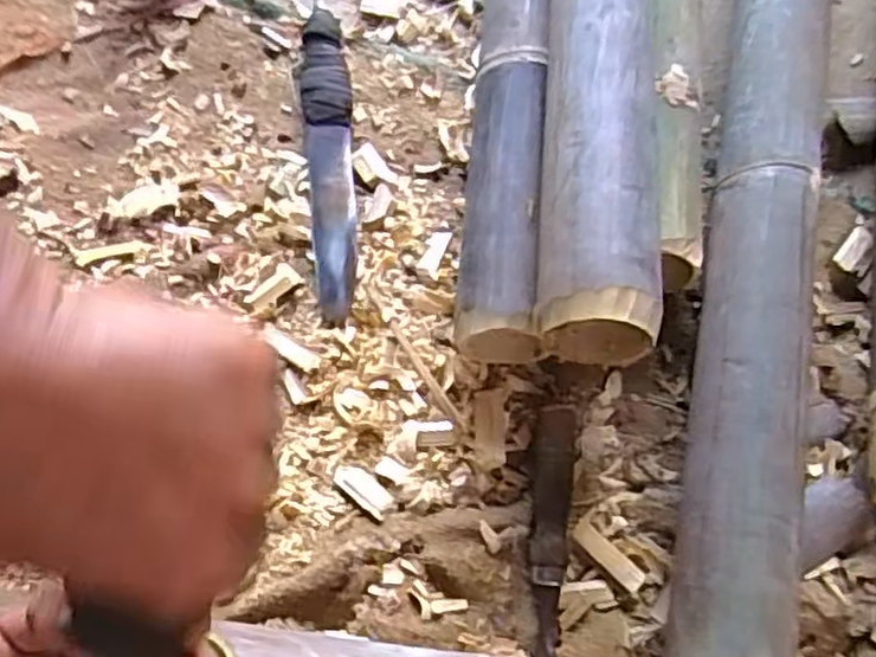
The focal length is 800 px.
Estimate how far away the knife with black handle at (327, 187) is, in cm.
59.6
